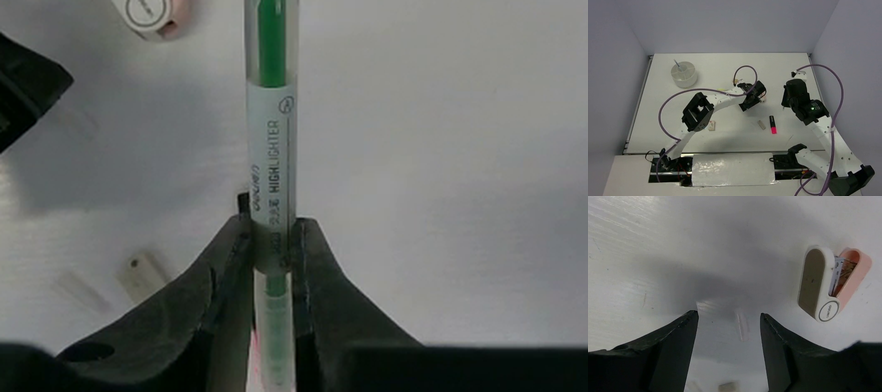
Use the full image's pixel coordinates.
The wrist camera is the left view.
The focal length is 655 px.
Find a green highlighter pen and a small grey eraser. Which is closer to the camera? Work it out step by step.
Green highlighter pen: pixel (271, 88), depth ≈ 12.1 cm
Small grey eraser: pixel (143, 276), depth ≈ 34.9 cm
Depths: 12.1 < 34.9
Closer: green highlighter pen
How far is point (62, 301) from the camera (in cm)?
36.1
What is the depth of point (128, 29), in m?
0.36
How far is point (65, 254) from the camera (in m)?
0.36
